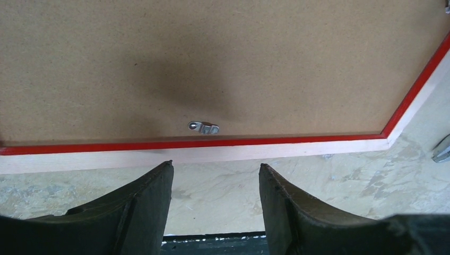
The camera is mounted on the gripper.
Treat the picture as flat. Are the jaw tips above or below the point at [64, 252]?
Above.
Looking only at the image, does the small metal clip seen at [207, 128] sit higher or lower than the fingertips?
Higher.
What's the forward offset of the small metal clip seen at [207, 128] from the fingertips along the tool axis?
3.0 centimeters.
